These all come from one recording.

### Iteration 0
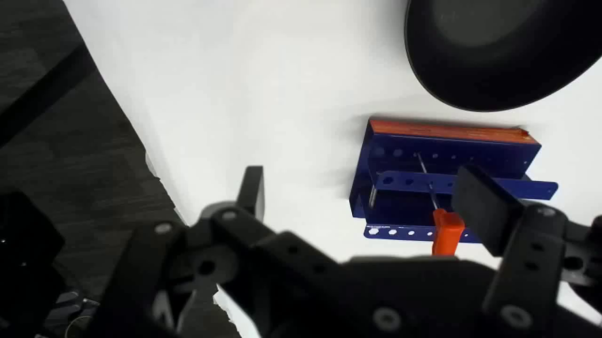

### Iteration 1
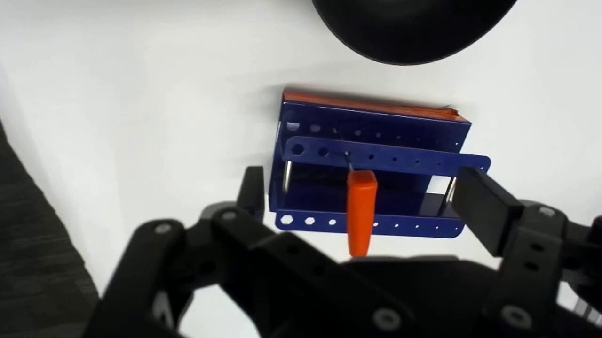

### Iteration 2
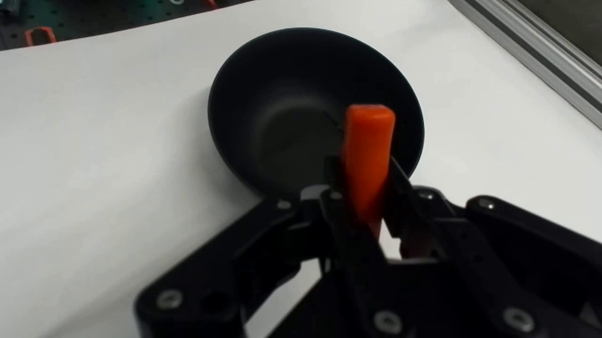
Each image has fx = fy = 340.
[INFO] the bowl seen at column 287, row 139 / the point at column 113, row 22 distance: 29 centimeters
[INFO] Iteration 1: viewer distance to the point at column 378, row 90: 37 centimeters
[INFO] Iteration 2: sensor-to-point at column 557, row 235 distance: 11 centimeters
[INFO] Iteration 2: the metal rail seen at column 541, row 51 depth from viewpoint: 50 centimeters
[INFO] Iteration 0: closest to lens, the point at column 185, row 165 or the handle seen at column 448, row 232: the handle seen at column 448, row 232
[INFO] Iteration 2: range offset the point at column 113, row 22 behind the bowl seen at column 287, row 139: 9 centimeters
